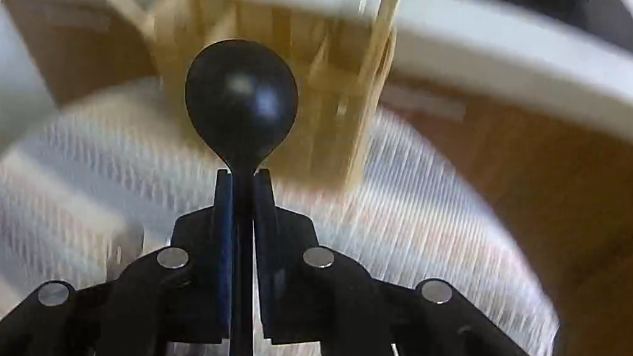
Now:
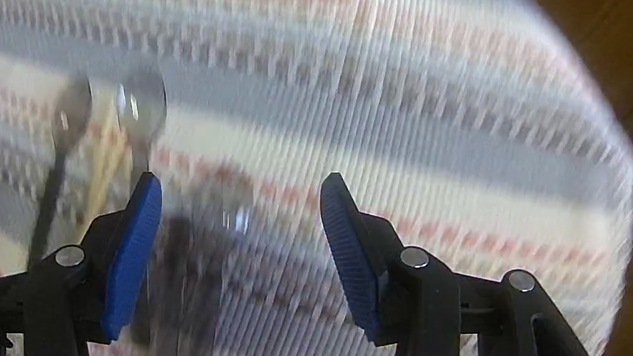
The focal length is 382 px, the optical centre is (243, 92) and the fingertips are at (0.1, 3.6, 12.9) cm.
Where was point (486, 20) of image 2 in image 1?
[444, 222]
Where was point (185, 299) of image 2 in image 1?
out of view
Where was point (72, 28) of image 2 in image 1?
[128, 180]
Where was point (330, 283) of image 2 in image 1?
out of view
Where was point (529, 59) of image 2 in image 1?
[472, 254]
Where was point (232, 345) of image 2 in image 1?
out of view
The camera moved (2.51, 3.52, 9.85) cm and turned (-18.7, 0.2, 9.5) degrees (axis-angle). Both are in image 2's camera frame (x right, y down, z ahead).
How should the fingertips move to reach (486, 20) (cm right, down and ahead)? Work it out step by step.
Match in image 1: (444, 222)
Lens distortion: large, but it has little effect on this depth
Corrected for the turn = (444, 222) rotated by (18.7, -0.2, -9.5) degrees = (442, 60)
Disparity in x = 442 - 486 = -44 px
Pixels from centre = 442 - 243 = 199 px
Depth = (focal length · move right - pixels from centre · move ahead) / disparity = (382 · 2.51 - 199 · 9.85) / (-44) = (958.82 - 1960.15) / (-44) = -1001.33 / (-44) = 22.8 cm
Right of the camera ≈ 17.2 cm
Down from the camera ≈ -5.1 cm
Offset = (right, down, depth) - fingertips = (17.2, -5.1, 22.8) - (0.1, 3.6, 12.9) = (17.1, -8.7, 9.9) cm
Between the fingers? no
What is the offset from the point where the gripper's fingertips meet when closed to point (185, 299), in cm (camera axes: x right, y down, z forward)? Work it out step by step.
Match in image 1: out of view, so can't triangulate
Estimated depth ≈ 18.5 cm
Right of the camera ≈ -3.2 cm
Down from the camera ≈ 11.3 cm
Offset = (right, down, depth) - fingertips = (-3.2, 11.3, 18.5) - (0.1, 3.6, 12.9) = (-3.3, 7.7, 5.6) cm
Between the fingers? no
